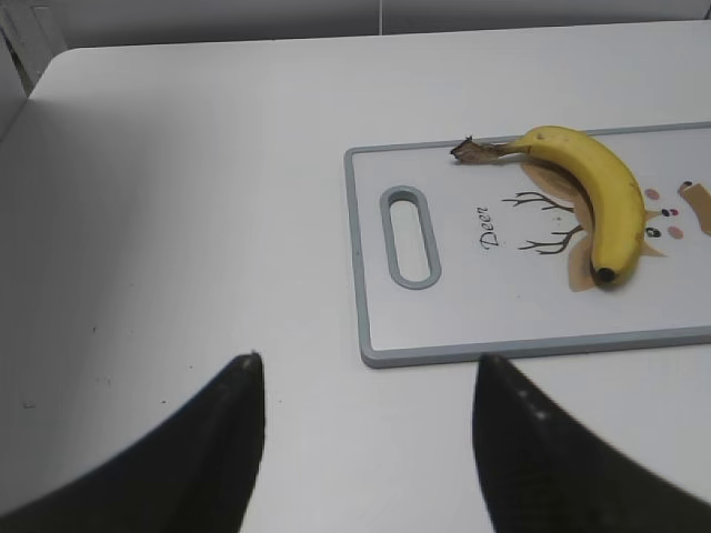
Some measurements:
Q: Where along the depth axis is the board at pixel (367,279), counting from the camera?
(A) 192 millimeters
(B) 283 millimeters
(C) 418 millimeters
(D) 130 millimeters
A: (C)
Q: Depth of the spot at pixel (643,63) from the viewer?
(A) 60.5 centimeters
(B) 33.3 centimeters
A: (A)
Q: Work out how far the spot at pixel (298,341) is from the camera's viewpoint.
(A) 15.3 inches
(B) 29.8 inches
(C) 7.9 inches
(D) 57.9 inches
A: (A)
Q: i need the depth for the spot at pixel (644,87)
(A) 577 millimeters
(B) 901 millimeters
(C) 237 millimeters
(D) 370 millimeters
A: (A)
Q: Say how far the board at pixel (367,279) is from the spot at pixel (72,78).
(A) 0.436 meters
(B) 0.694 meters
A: (A)
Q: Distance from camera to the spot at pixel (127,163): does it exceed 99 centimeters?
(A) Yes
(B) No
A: (B)
